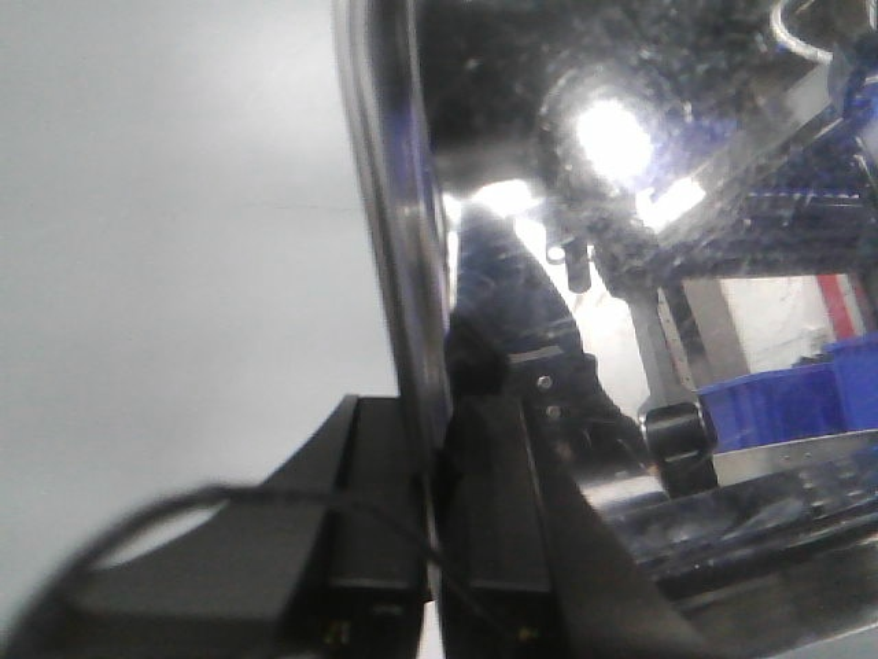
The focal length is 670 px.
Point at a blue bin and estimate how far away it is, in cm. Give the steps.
Pixel: (790, 404)
Edge pixels: (711, 417), (838, 396)
Size in the image = √((838 - 711)² + (417 - 396)²) = 129 px
Actual size ≈ 4.8 cm
Depth = focal length × actual size / size in the image = 670 × 4.8 / 129 = 24.9 cm
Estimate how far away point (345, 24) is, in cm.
29.1
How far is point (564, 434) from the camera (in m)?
0.236
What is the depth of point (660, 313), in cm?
24.1
